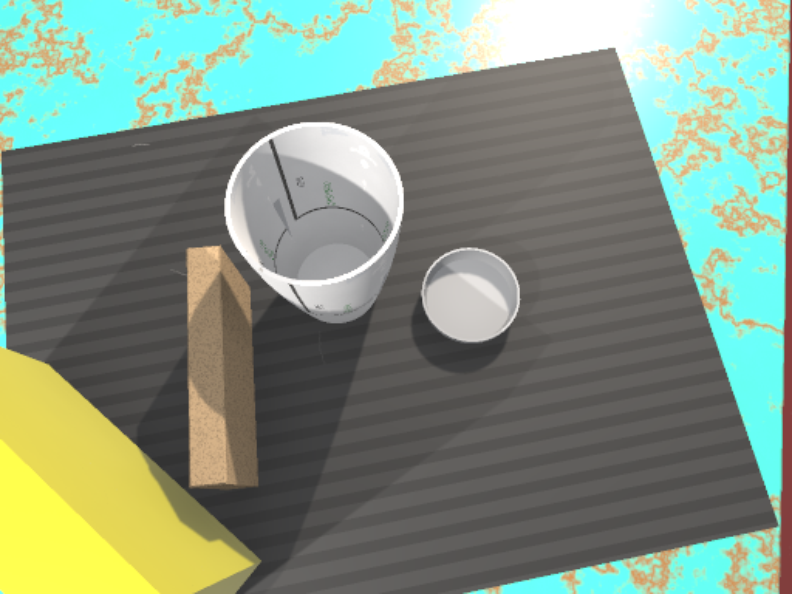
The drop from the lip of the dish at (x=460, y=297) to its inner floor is 0.011 m.
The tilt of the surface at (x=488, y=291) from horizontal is 0 degrees.
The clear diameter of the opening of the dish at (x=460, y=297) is 0.057 m.
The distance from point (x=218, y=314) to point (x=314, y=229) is 0.092 m.
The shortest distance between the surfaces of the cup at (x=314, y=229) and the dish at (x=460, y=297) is 0.024 m.
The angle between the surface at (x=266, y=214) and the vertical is 6 degrees.
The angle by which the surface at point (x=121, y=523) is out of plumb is 0 degrees.
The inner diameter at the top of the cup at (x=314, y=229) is 0.077 m.
